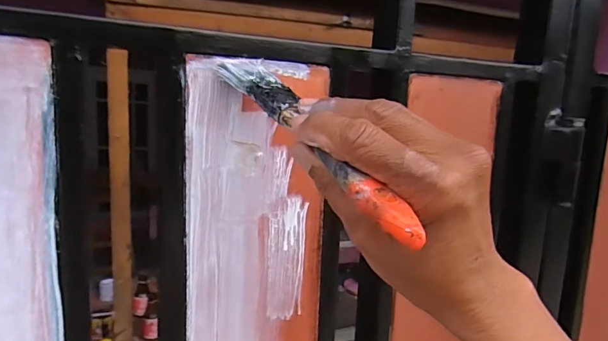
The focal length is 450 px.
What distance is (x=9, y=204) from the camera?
9.92 inches

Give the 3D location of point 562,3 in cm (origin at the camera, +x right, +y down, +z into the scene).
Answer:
(23.0, -14.8, 40.3)

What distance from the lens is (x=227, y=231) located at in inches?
12.03

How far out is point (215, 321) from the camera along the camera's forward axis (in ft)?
1.017

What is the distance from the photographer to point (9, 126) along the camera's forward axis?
0.247m

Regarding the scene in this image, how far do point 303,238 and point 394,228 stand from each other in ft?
0.531

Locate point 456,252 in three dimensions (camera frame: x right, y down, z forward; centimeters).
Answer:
(6.5, 3.5, 19.1)

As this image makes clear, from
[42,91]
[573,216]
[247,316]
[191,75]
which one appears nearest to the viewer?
[42,91]

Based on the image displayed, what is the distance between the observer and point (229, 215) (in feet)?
1.000

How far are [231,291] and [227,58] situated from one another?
0.157m

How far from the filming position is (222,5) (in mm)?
1241

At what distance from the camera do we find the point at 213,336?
311 millimetres

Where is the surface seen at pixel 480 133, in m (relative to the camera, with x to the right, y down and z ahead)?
(0.152, -0.031, 0.386)

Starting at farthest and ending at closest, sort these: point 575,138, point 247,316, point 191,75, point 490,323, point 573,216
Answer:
1. point 573,216
2. point 575,138
3. point 247,316
4. point 191,75
5. point 490,323

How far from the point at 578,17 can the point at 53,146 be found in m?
0.441

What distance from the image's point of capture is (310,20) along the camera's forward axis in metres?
1.298

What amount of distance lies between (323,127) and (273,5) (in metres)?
1.161

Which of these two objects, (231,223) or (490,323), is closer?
(490,323)

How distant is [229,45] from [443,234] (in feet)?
0.602

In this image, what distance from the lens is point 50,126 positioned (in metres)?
0.255

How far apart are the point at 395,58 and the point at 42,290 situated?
28.0 centimetres

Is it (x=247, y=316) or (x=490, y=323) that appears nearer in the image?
(x=490, y=323)

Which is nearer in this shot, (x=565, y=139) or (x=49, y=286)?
(x=49, y=286)
